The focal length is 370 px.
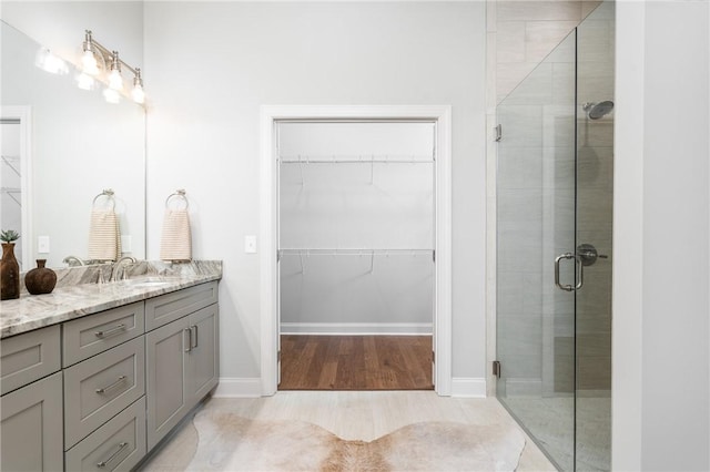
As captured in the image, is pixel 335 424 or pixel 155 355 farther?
pixel 335 424

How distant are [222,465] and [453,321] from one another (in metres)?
1.62

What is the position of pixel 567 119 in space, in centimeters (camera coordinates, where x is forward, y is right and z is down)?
(171, 100, -55)

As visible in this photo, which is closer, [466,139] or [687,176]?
[687,176]

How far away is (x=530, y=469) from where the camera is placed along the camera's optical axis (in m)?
1.73

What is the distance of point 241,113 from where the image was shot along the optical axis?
2.55 meters

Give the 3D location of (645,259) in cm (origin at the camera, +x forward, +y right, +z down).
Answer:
(86, 68, 6)

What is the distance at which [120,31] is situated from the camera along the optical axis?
2.35m

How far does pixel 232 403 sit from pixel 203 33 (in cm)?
254

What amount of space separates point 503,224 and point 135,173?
2474 millimetres

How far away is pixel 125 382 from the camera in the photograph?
1536mm

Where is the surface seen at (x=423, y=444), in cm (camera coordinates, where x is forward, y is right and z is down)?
(191, 36, 110)

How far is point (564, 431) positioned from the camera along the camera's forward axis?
1.72 m

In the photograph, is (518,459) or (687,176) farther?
(518,459)

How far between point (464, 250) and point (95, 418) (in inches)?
85.8

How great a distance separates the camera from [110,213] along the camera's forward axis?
2219 millimetres

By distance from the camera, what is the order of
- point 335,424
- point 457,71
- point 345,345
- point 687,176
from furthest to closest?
point 345,345
point 457,71
point 335,424
point 687,176

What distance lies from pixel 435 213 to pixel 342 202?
1.66 meters

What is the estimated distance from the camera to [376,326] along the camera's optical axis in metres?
4.16

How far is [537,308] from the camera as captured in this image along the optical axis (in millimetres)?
2004

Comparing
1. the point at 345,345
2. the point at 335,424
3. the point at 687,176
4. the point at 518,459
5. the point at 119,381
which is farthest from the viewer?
the point at 345,345

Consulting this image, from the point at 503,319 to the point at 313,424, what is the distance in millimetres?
1373

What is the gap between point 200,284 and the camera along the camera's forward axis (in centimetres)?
226
